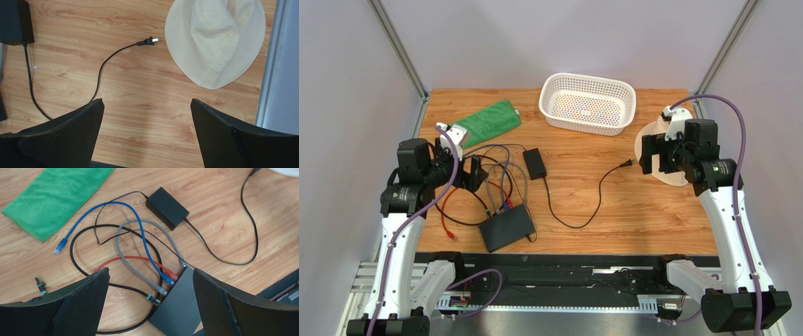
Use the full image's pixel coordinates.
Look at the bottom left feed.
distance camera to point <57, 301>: 6.8cm.
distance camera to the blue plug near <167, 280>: 36.0cm.
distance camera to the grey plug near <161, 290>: 35.7cm.
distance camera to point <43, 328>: 6.0cm.
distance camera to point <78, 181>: 40.9cm.
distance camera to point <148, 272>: 38.7cm.
